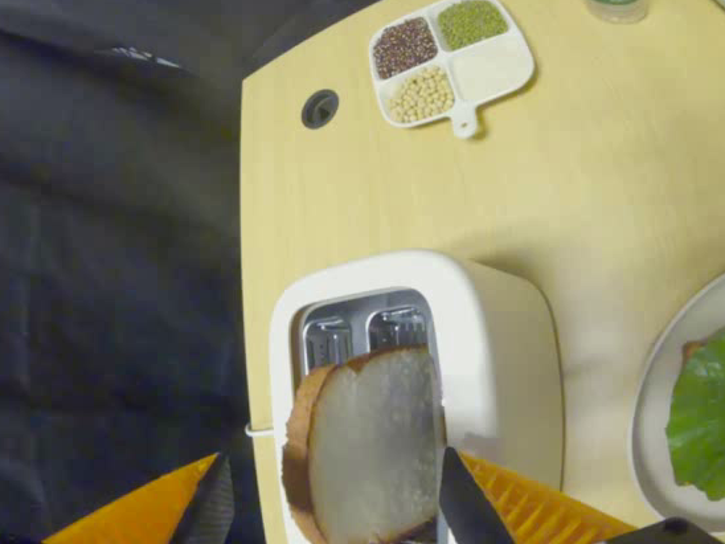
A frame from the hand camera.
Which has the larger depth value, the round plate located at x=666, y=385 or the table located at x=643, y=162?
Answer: The table.
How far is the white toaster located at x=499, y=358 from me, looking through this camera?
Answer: 16.5 centimetres.
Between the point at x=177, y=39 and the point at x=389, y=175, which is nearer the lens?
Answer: The point at x=389, y=175.
